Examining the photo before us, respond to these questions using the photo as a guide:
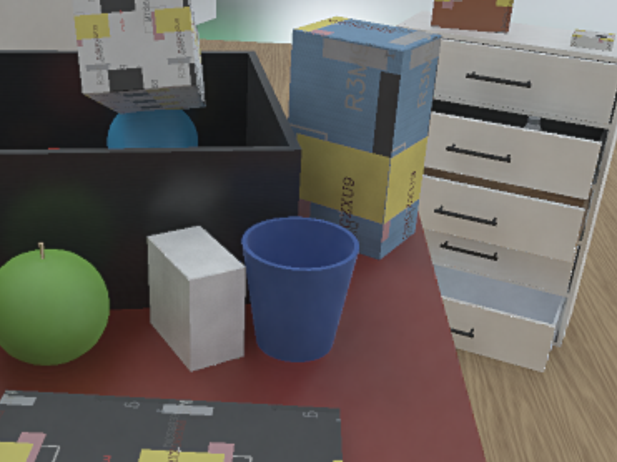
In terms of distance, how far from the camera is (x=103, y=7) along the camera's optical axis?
55.6 cm

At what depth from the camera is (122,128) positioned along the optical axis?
72.3cm

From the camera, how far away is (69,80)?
2.498 feet

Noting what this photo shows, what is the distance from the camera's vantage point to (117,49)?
558mm

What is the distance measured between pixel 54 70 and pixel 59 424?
0.404m

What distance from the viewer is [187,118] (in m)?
0.756

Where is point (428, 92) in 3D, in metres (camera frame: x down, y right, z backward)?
(-0.109, 0.094, -0.665)

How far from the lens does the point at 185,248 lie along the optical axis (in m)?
0.532

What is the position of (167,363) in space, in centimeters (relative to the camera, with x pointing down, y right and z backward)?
(8.7, -9.3, -53.4)

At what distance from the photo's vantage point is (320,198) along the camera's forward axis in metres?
0.690

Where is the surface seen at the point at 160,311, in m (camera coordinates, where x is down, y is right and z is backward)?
(0.054, -0.100, -0.552)

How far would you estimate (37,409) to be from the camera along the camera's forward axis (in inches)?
18.34

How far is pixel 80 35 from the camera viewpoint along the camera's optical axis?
55.5cm
